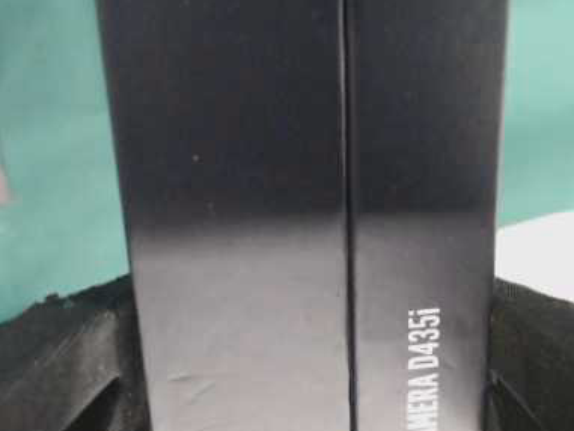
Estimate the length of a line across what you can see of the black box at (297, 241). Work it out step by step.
Physical size ≈ 5.0 cm
Endpoints: (128, 241), (494, 241)
Apparent size = 494 - 128 = 366 px
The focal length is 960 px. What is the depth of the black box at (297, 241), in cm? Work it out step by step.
Distance from the camera = focal length · physical size / apparent size = 960 · 5.0 / 366 = 13.1 cm
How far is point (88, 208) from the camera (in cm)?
43.2
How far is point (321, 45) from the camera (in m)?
0.120
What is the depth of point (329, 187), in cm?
12.7
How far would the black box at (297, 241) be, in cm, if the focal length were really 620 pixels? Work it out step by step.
Distance from the camera = focal length · physical size / apparent size = 620 · 5.0 / 366 = 8.5 cm
